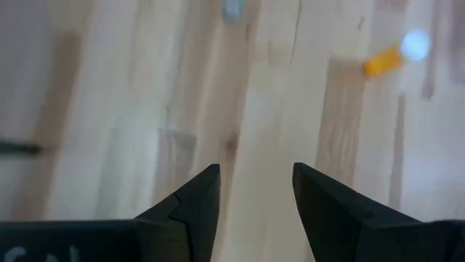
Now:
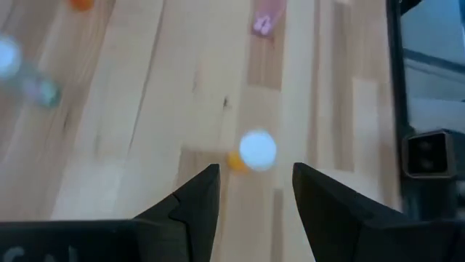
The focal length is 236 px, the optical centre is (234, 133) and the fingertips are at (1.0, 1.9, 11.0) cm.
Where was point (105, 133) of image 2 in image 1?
[274, 37]
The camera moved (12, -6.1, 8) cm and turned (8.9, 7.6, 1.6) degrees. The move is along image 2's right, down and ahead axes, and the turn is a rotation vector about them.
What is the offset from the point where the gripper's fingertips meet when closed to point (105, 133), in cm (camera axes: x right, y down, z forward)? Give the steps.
In image 1: (274, 37)
Lens distortion: small
Without the rotation = (274, 37) rotated by (-8.9, -7.6, -1.6) degrees = (239, 78)
Disparity in x = 239 - 105 = 134 px
Pixels from centre = 239 - 234 = 5 px
Depth = (focal length · move right - pixels from centre · move ahead) / disparity = (236 · 12 - 5 · 8) / 134 = (2832 - 40) / 134 = 2792 / 134 = 20.8 cm
Right of the camera = (x - centre x) · depth / focal length = (105 - 234) · 20.8 / 236 = -11.4 cm
Down from the camera = (y - centre y) · depth / focal length = (133 - 133) · 20.8 / 236 = 0.0 cm
Offset = (right, down, depth) - fingertips = (-11.4, 0.0, 20.8) - (1.0, 1.9, 11.0) = (-12.4, -1.9, 9.8) cm
Between the fingers? no
